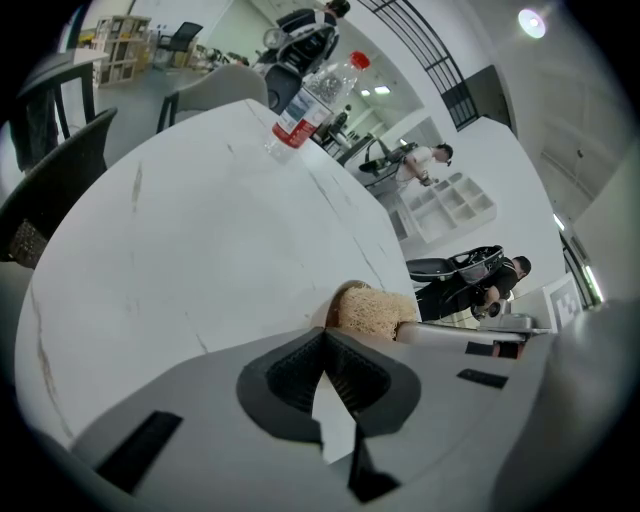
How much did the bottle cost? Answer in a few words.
Can't tell from the photo
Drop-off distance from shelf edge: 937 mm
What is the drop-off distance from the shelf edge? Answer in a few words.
937 mm
Could you check which is nearer to the camera, point <301, 165> or point <287, 272>?
point <287, 272>
is point <427, 254> nearer to camera compared to the sponge at <371, 310>
Yes or no?
no
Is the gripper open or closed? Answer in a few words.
Mostly closed
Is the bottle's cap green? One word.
No
Report the depth value at point <374, 126>. Use millimeters.
3460 mm
I want to know how far point <414, 208> is from the camera. Use millimeters.
2366 mm
